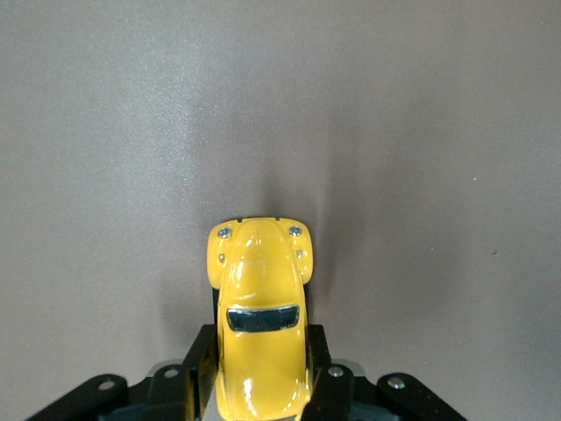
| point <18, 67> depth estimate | 14.5 cm. |
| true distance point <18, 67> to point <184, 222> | 9.6 cm. |
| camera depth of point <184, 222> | 15.8 cm. |
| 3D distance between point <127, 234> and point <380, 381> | 12.3 cm. |
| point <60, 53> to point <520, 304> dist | 25.1 cm. |
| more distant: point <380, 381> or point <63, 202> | Point <63, 202>. |
